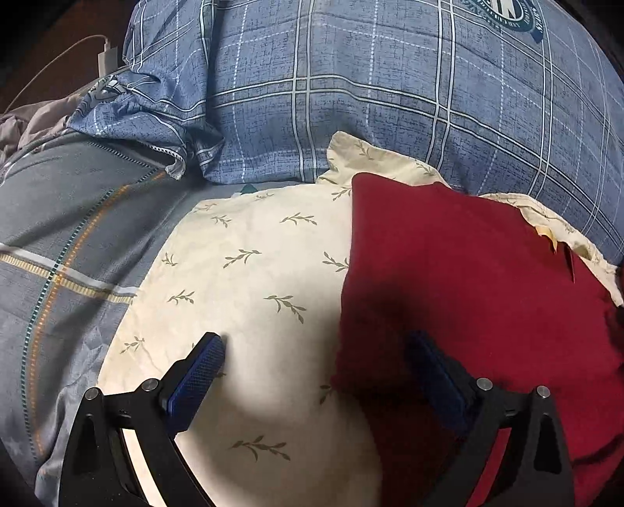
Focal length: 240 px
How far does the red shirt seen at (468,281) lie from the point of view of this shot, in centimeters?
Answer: 11.1
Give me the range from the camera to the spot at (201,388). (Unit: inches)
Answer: 3.2
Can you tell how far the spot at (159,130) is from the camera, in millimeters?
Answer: 182
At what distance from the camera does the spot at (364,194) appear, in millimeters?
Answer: 154
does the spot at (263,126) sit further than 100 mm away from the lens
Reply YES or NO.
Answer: YES
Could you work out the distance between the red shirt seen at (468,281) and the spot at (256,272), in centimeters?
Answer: 12.5
